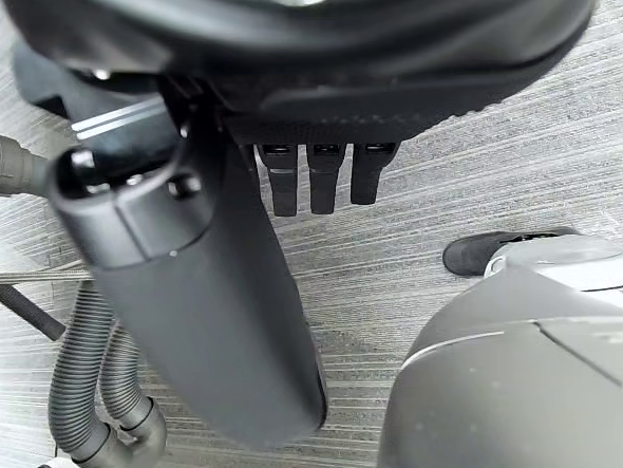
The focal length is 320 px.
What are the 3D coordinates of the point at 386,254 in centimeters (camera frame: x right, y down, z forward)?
(14.1, 3.7, 59.8)

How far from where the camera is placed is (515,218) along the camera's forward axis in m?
0.52

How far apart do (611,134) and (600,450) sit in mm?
582

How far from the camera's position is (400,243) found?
0.59 m

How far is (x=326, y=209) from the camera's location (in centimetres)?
18.1

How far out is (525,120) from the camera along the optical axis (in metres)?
0.51

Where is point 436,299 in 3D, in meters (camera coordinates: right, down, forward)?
(0.221, 0.116, 0.568)

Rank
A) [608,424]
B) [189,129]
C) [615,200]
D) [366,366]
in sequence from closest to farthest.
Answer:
[189,129] → [608,424] → [615,200] → [366,366]

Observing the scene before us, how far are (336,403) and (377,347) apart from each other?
0.488ft

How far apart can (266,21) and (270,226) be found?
4.2cm

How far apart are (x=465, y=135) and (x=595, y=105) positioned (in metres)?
0.18

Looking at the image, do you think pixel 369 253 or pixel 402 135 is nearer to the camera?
pixel 402 135

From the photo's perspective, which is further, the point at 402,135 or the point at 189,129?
the point at 402,135

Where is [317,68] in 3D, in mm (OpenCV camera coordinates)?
(1, -24, 46)

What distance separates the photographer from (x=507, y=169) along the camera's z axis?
0.52 metres

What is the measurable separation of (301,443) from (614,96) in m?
0.82

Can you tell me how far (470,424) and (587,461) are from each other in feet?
0.09

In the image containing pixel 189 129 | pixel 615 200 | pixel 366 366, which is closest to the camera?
pixel 189 129

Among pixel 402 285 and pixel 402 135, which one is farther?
pixel 402 285

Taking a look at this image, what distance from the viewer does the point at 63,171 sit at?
2.02 inches

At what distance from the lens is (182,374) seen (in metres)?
0.07

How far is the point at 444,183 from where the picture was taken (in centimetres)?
55.7

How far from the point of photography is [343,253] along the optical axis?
0.63m
